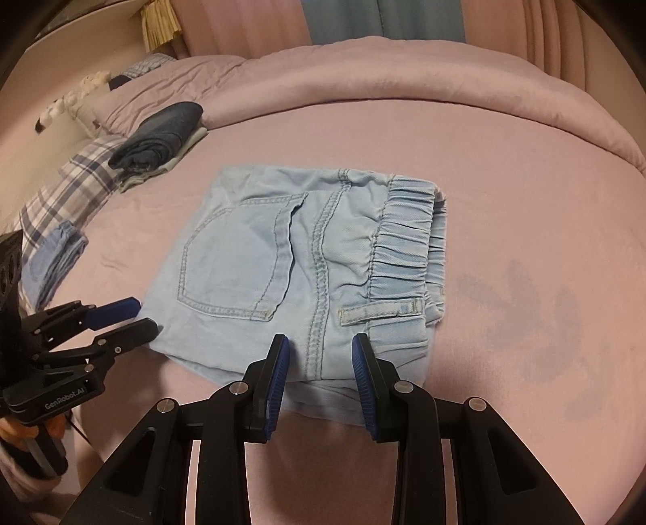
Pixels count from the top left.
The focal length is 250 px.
Relative to the camera, the surface at <281, 328> sits at a depth of 130 millimeters.
Looking at the surface at <349, 155> and the surface at <182, 412>, the camera sits closer to the surface at <182, 412>.
Of the surface at <343, 130> and the surface at <310, 191>, the camera is closer to the surface at <310, 191>.
For the surface at <353, 171> versus the surface at <498, 379>, closer to the camera is the surface at <498, 379>.
